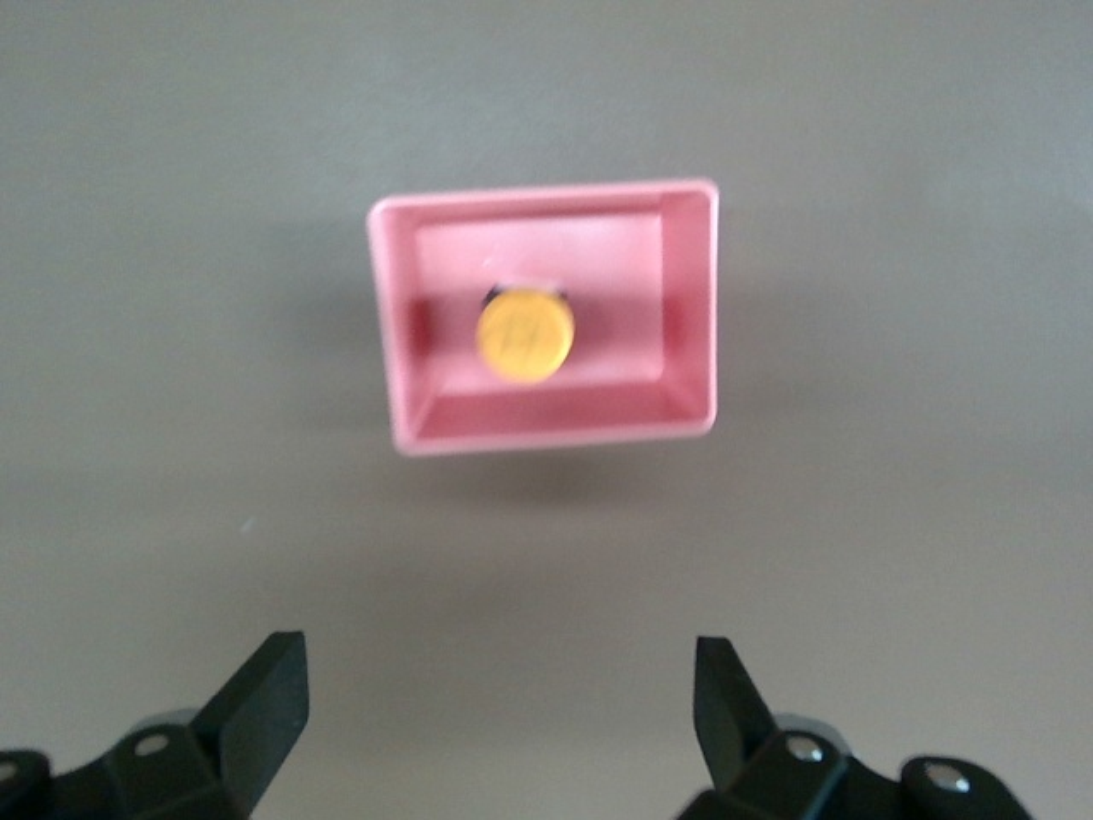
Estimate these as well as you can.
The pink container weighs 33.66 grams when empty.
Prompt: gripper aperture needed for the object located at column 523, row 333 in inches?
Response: 1.6 inches

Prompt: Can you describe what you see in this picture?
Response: A pink rectangular container holding an object with a round yellow top sits on a plain grey surface, with my two black gripper fingers at the bottom edge.

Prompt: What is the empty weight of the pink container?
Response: 33.66 grams

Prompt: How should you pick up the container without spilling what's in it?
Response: Grip opposite sides and keep it level.

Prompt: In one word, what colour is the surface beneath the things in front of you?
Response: Grey

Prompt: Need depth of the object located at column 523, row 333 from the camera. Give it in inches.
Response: 10.8 inches

